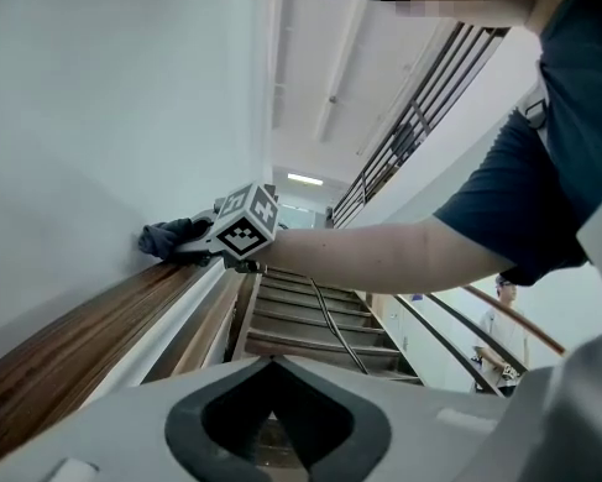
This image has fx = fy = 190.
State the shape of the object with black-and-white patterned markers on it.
It is shaped like a cube.
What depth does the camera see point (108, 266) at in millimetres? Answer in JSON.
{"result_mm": 166}
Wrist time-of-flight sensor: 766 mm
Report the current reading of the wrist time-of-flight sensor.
766 mm
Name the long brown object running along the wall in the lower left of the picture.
A wooden handrail.
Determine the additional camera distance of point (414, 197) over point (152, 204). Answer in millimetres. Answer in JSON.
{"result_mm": 1317}
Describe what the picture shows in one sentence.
In a stairwell, a person in a dark blue short-sleeved top reaches out with a gripper holding a dark cloth against a wooden handrail, while another person stands in the background on the right.
